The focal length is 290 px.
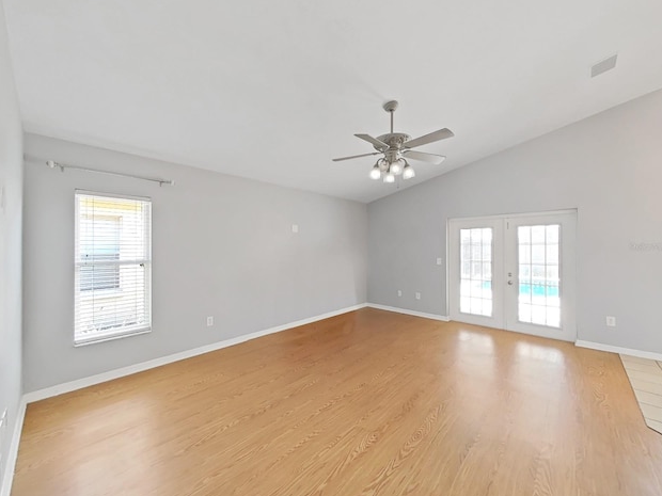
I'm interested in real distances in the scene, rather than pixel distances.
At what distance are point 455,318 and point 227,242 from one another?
4350 millimetres

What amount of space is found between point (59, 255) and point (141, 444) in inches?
77.9

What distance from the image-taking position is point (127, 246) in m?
3.26

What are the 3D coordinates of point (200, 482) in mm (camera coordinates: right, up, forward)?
(-818, -1465, 1801)

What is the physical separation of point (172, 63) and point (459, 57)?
2.31 meters

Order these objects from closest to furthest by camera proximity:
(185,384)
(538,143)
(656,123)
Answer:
(185,384), (656,123), (538,143)

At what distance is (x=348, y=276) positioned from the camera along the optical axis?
6.48 metres

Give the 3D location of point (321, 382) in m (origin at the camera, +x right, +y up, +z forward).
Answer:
(-0.10, -1.47, 3.16)

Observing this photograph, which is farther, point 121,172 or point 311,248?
point 311,248

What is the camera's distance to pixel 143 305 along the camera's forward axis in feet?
11.1

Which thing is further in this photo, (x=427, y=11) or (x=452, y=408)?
(x=452, y=408)

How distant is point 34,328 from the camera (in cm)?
266

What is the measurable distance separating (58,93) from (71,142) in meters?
0.82

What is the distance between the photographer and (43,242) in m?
2.71

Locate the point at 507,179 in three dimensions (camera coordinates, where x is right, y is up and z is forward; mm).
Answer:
(2948, 1142, 4862)

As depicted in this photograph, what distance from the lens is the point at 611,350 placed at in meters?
4.00

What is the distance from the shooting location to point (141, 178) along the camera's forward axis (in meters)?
3.34

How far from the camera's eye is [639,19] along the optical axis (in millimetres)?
2461

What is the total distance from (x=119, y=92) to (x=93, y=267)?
1.81 m

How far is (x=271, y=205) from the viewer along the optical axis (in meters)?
4.82

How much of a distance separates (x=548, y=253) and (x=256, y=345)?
4714 mm

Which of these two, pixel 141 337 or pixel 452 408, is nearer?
pixel 452 408

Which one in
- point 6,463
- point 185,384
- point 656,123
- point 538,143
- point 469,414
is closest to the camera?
point 6,463
